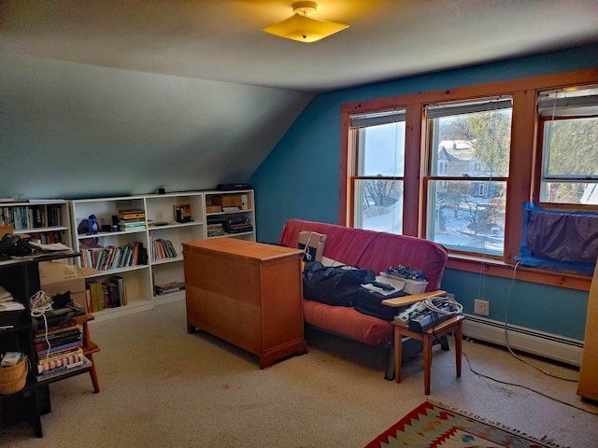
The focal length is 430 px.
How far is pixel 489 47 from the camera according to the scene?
286 cm

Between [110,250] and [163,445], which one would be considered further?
[110,250]

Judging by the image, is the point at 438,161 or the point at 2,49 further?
the point at 438,161

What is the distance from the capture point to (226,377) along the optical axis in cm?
294

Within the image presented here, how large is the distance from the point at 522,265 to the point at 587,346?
777 millimetres

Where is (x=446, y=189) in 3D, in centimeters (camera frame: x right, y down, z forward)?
(128, -30, 374)

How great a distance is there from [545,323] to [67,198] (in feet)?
14.1

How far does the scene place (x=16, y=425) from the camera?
8.02 feet

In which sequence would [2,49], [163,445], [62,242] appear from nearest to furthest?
1. [163,445]
2. [2,49]
3. [62,242]

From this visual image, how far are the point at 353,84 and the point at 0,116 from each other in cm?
293

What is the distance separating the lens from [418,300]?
2.96 metres

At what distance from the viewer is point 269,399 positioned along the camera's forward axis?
8.70 ft

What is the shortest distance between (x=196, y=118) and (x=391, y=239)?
216 cm

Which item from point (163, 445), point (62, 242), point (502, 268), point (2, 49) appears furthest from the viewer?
point (62, 242)

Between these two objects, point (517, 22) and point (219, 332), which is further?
point (219, 332)

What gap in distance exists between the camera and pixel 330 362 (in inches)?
124

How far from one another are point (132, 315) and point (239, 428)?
7.86ft

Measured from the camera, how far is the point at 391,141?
13.4ft

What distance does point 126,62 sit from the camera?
10.1ft

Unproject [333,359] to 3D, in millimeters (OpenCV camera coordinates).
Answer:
(252, 1005, 3186)

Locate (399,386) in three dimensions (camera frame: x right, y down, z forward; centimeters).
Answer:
(65, 105, 278)

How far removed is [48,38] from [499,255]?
345cm

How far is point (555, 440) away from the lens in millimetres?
2209
